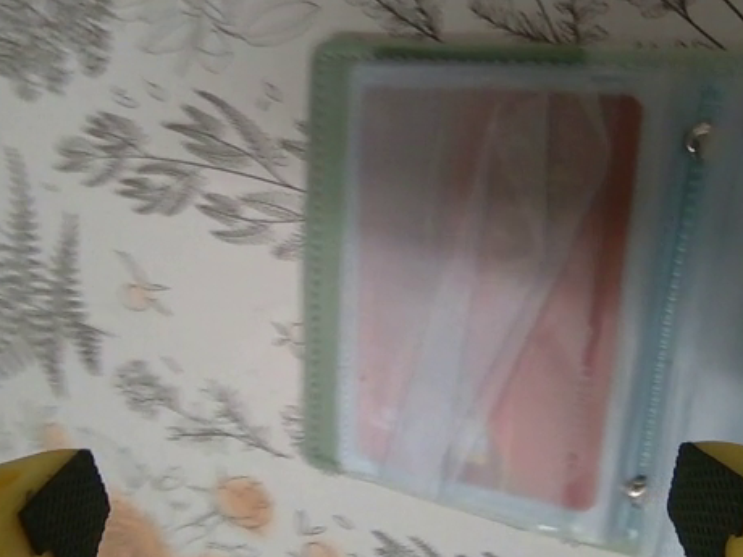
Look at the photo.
For this frame, decide whether the end effector is aligned with the card holder @ (540, 220) to within 2 centimeters. (Y/N) Answer: N
